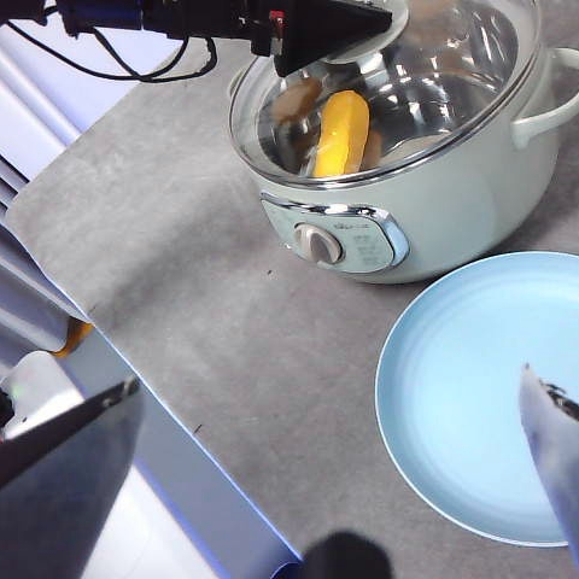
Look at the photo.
What move do the gripper fingers need, in their own frame, to reach the lid @ x=411, y=91 in centimeters? No need to be exact. Answer: Right: 7 cm, up: 6 cm, forward: 41 cm.
With a tolerance of 3 cm, is the gripper pointed at the knob @ x=317, y=244? Answer: No.
How far ahead of the fingertips, in the direction they point, is the knob @ x=317, y=244 in centimeters? No need to be exact. Answer: 27 cm.
